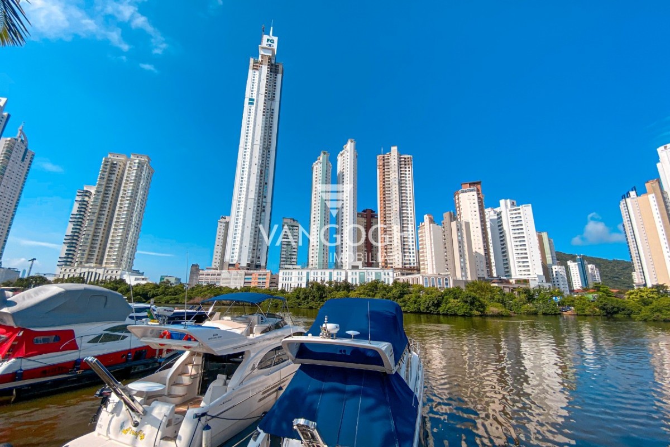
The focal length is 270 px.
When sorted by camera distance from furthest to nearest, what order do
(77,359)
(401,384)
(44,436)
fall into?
1. (77,359)
2. (44,436)
3. (401,384)

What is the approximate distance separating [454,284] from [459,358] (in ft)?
209

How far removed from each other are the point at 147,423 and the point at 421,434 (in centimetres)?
592

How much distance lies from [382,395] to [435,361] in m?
11.5

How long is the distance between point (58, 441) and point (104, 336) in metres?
5.96

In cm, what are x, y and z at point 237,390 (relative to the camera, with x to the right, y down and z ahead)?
(-219, 374, 610)

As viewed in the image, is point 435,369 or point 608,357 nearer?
point 435,369

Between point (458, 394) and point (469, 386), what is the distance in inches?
41.3

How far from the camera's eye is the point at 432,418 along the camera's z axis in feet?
25.2

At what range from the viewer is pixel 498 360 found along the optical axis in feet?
46.9

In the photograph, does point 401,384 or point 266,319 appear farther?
point 266,319

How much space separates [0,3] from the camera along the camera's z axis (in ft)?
11.3

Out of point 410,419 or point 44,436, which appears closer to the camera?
point 410,419

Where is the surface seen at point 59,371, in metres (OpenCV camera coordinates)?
(-9.36, 5.04, 9.27)

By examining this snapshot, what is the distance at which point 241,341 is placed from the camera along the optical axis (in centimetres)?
720

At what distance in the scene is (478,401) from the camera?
8.94 m

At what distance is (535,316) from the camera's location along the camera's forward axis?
44219 millimetres

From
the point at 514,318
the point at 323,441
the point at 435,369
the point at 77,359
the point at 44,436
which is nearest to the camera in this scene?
the point at 323,441

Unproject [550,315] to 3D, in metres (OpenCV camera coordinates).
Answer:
(36.15, 15.48, 45.69)

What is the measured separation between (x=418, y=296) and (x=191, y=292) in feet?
155

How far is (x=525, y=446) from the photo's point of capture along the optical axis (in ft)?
21.0

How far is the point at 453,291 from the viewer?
48375 mm

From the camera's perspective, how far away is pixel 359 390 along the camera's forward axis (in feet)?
14.6
